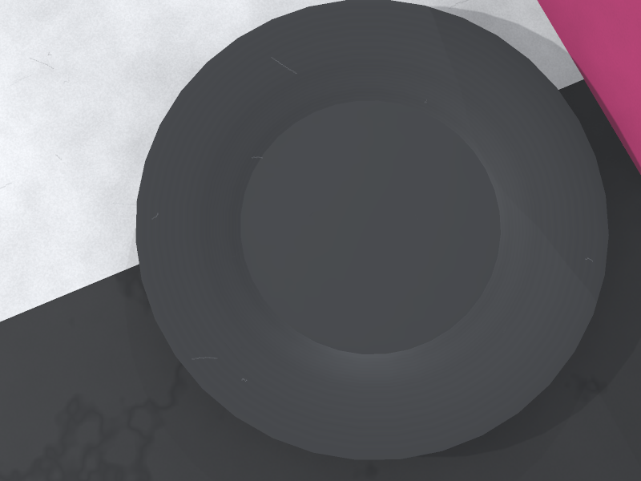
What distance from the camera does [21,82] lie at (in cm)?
38.4

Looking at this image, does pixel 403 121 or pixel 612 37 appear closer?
pixel 612 37

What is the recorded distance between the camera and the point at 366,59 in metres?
0.376

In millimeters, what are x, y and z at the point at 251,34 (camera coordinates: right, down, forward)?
(-28, -82, 373)

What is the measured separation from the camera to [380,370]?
354 millimetres

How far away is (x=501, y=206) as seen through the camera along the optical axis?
370mm

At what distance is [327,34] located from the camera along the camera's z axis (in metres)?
0.376

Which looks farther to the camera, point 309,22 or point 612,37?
point 309,22

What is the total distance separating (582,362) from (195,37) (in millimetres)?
204

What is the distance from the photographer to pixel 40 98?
1.256ft

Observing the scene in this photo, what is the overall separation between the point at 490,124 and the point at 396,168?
0.136 ft

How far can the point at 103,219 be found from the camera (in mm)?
372

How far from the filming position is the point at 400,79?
37.7 cm

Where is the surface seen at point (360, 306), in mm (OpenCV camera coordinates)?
(16, 26, 362)

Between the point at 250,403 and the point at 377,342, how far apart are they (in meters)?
0.054

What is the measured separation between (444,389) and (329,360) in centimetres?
4.4
